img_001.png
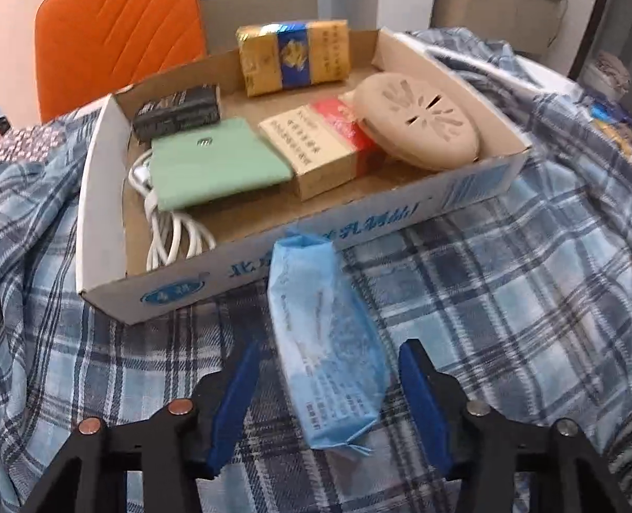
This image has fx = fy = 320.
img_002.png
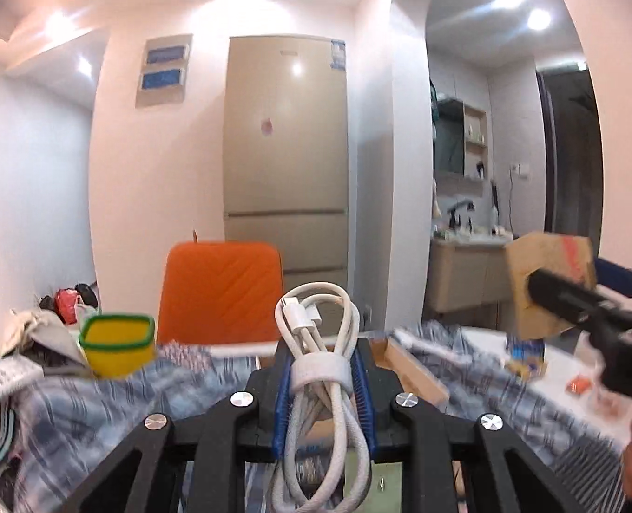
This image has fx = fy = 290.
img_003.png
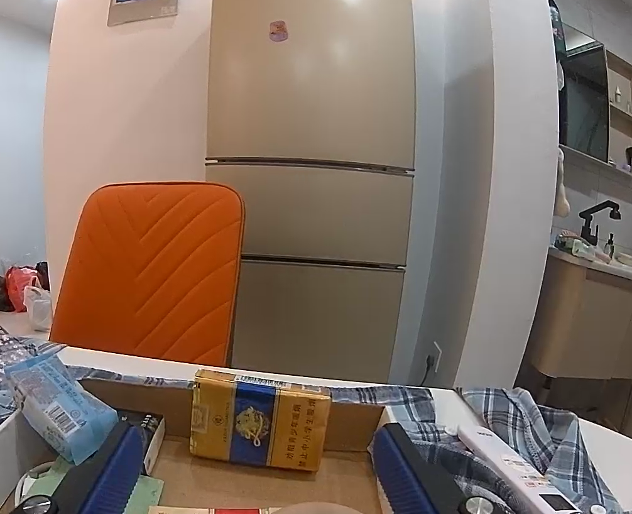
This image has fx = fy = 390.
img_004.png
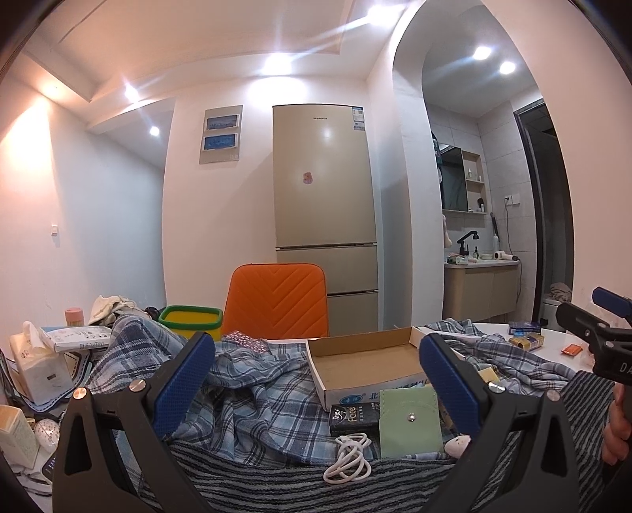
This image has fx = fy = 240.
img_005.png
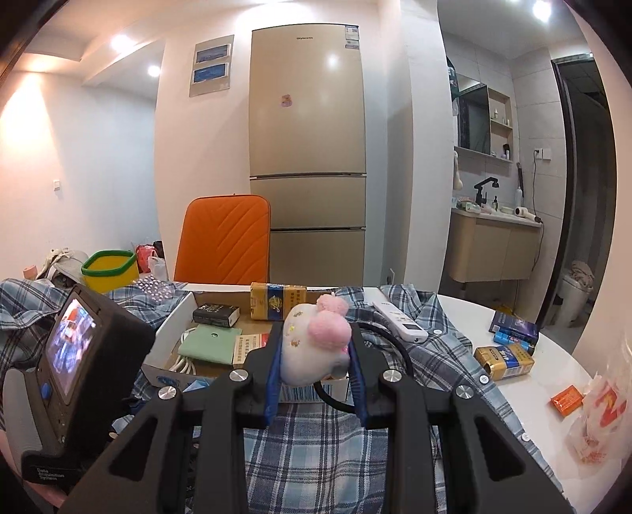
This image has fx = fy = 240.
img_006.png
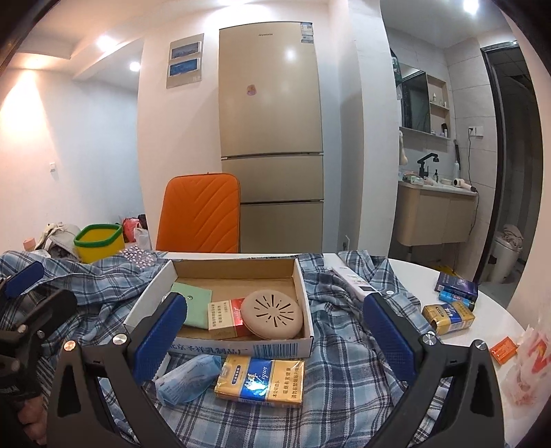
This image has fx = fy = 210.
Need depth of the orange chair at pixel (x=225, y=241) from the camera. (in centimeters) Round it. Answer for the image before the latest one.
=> Around 67 cm.
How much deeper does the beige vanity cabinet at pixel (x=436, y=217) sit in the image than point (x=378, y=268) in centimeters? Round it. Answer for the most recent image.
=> Around 77 cm.
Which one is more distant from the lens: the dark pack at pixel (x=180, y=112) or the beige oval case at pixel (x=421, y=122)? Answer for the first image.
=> The dark pack.
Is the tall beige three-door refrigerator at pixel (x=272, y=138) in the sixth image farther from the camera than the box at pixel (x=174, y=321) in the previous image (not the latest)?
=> Yes.
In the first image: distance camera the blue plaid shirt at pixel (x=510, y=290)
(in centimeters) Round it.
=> Around 15 cm.
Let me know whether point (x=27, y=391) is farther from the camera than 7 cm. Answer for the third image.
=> Yes.
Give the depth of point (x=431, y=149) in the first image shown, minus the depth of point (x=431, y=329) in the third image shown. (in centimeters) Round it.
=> -127 cm.
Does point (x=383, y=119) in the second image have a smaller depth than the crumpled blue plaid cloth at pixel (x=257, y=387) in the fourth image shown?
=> No.
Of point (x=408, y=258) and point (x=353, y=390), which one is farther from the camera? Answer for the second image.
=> Point (x=408, y=258).
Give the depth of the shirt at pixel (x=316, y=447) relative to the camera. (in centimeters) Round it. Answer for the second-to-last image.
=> Around 18 cm.
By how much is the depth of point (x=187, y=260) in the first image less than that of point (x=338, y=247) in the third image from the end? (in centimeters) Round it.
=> 109 cm.
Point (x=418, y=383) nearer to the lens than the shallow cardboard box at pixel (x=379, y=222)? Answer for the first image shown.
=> Yes.
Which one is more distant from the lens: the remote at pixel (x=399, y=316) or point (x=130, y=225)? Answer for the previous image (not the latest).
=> Point (x=130, y=225).
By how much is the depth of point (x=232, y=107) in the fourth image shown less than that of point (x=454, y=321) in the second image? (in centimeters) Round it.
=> 48 cm.
